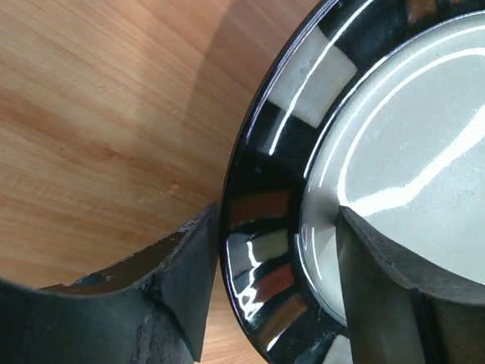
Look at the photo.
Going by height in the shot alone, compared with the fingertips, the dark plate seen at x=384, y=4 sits higher.
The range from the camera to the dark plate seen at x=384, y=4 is 0.11m.
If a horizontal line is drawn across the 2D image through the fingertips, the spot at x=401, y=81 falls above it.
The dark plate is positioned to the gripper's right.
